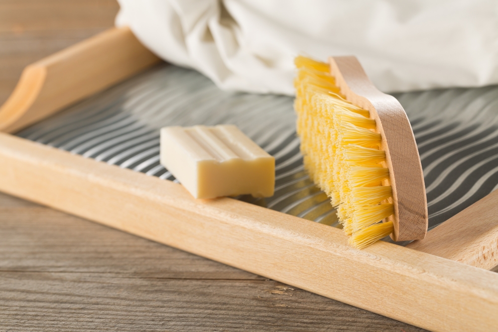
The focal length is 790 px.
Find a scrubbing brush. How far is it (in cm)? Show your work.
Position in the image: (360, 152)
Edge pixels: (315, 60), (402, 240)
Size in the image = √((402 − 315)² + (240 − 60)²) = 200 px
Actual size ≈ 12.8 cm
Depth = focal length × actual size ÷ size in the image = 790 × 12.8 ÷ 200 = 50.6 cm
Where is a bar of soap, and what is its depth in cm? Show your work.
Position in the image: (217, 161)
Edge pixels: (161, 144), (274, 178)
Size in the image = √((274 − 161)² + (178 − 144)²) = 118 px
Actual size ≈ 8.7 cm
Depth = focal length × actual size ÷ size in the image = 790 × 8.7 ÷ 118 = 58.2 cm
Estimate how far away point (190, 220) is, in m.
0.582
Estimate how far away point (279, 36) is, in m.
0.774
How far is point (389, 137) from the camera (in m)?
0.497
